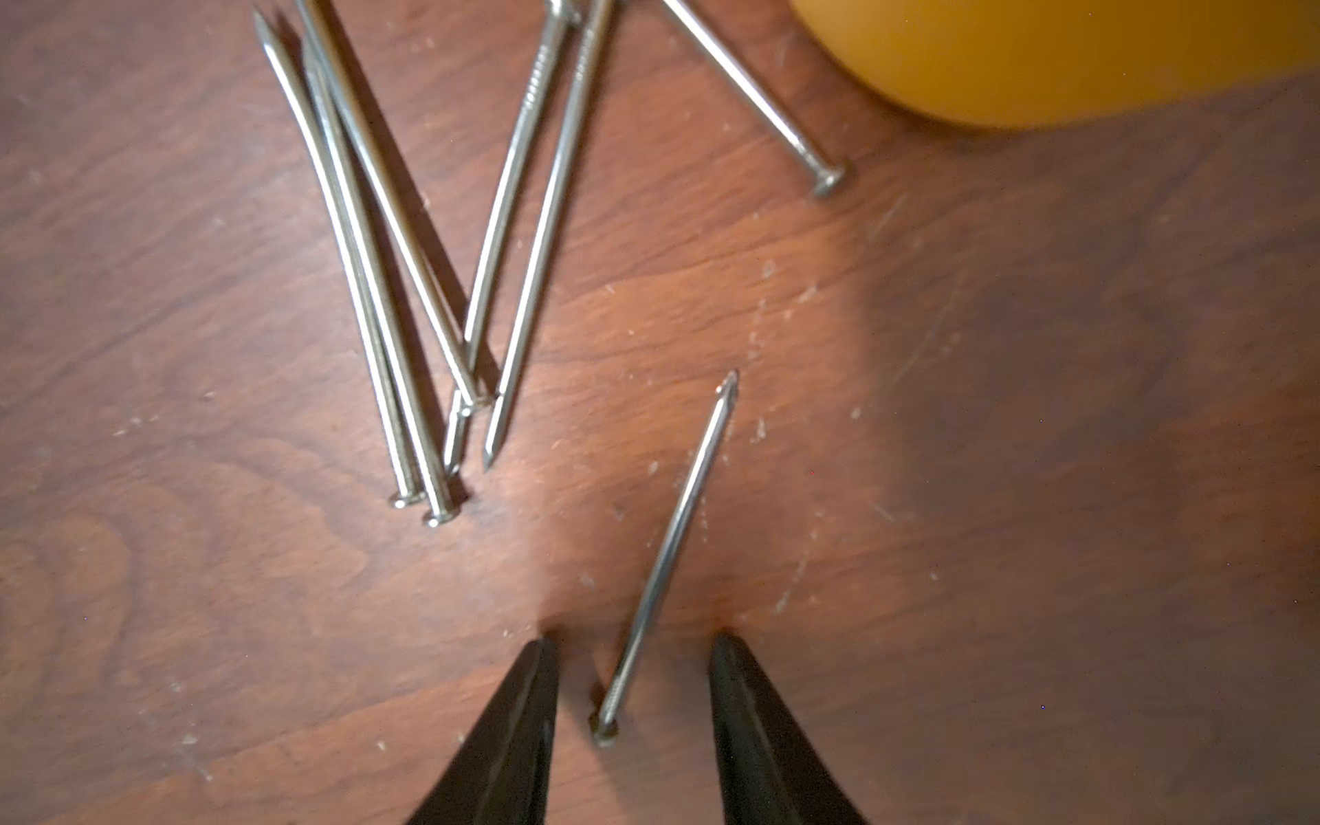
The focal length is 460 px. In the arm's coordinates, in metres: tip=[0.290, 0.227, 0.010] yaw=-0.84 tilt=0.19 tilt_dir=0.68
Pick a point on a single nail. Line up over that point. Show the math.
Single nail: at (672, 550)
Where the gripper would land: (640, 668)
Offset right in the picture ≈ 0.006 m
Offset up in the picture ≈ 0.026 m
Picture right, in the arm's axes = (cos(yaw), sin(yaw)) = (cos(-0.84), sin(-0.84)) = (0.667, -0.745)
Picture up, in the arm's axes = (-sin(yaw), cos(yaw)) = (0.745, 0.667)
Move = offset right × picture right + offset up × picture up = 0.006 × (0.667, -0.745) + 0.026 × (0.745, 0.667) = (0.023, 0.013) m
Target = tip + move = (0.290, 0.227) + (0.023, 0.013) = (0.313, 0.240) m
Distance to move = √(0.023² + 0.013²) = 0.026 m
Lined up before moving (within 0.02 m)? 0.026 ≥ 0.02, so no
